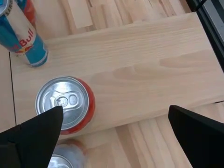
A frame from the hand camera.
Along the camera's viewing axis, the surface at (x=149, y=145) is 306 millimetres out.
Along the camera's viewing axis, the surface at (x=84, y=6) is 380 millimetres out.
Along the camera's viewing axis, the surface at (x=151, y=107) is 284 millimetres out.
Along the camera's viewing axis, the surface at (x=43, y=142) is 77 millimetres out.
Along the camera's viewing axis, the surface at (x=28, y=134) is 64 millimetres out.
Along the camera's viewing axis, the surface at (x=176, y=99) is 292 millimetres out.
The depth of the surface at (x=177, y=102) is 291 millimetres.
